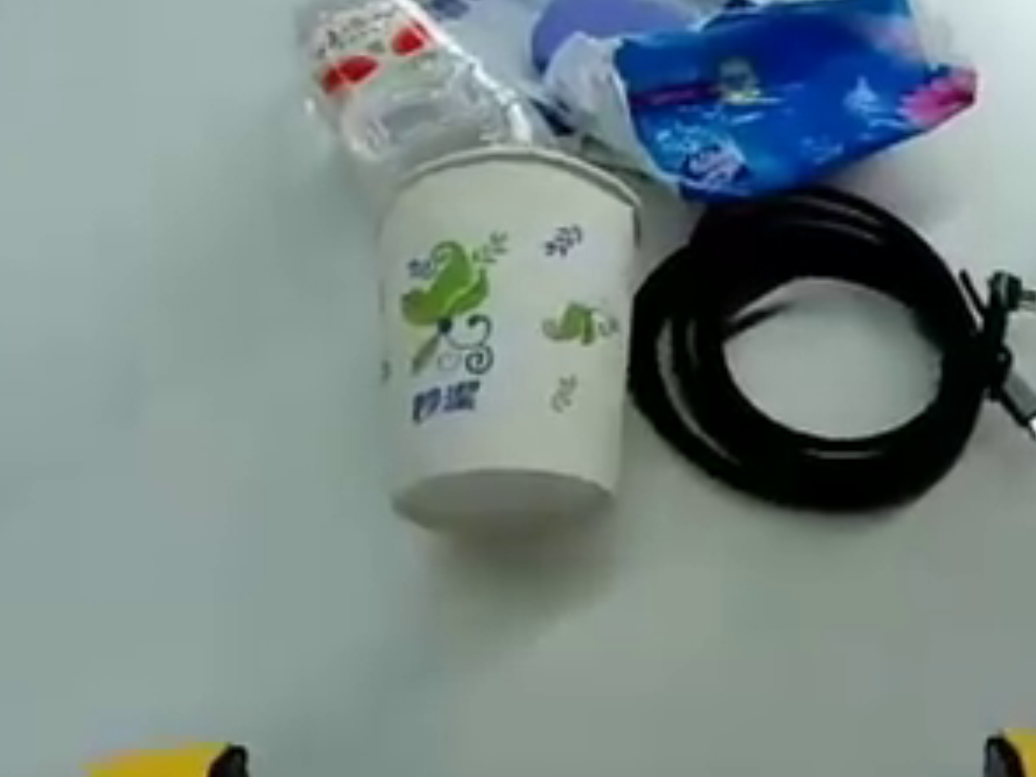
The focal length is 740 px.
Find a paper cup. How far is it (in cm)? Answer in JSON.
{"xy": [505, 243], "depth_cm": 16.3}
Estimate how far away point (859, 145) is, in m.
0.220
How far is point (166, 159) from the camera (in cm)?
27.5
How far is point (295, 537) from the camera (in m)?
0.195
